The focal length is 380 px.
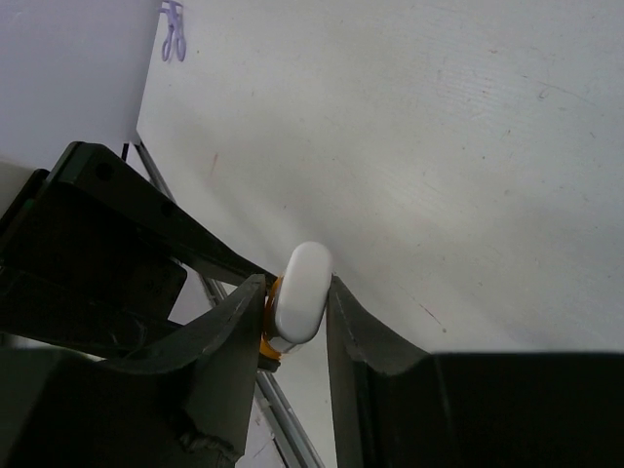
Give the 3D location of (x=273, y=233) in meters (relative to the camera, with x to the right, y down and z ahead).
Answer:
(-0.037, -0.006, 0.363)

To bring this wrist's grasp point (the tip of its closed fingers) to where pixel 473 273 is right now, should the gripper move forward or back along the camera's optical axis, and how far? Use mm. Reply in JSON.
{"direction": "forward", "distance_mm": 57}

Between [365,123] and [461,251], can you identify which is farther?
[365,123]

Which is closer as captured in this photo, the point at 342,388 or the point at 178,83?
the point at 342,388

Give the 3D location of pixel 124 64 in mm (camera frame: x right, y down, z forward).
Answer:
(-371, -345, 746)

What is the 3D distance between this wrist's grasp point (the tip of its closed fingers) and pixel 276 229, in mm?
213

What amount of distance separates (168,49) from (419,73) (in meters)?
0.543

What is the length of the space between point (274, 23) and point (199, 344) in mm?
386

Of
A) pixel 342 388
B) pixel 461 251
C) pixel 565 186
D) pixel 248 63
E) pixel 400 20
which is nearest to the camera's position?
pixel 342 388

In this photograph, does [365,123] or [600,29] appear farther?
[365,123]

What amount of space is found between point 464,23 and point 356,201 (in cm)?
12.7

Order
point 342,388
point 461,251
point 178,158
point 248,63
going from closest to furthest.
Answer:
point 342,388, point 461,251, point 248,63, point 178,158

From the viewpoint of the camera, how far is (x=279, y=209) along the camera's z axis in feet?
1.174

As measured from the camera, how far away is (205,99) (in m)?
0.512

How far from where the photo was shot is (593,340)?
162 mm

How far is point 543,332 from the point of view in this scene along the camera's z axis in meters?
0.178

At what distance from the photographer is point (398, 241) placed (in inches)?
9.73

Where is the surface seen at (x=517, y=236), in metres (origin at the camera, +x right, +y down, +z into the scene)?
(0.102, -0.002, 0.189)

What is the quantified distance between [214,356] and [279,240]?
0.926 feet

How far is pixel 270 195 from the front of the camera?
0.370 meters

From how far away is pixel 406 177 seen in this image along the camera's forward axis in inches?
9.64

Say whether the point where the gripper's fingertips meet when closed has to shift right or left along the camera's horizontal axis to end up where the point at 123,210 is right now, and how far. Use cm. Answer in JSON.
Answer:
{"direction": "left", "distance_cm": 7.7}

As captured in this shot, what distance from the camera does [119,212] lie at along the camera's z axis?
16.7cm

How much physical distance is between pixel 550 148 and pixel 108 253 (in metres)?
0.218

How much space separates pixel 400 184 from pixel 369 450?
207mm

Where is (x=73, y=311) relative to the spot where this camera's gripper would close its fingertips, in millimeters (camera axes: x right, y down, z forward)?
(-92, 13, 6)

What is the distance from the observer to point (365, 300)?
0.877 feet
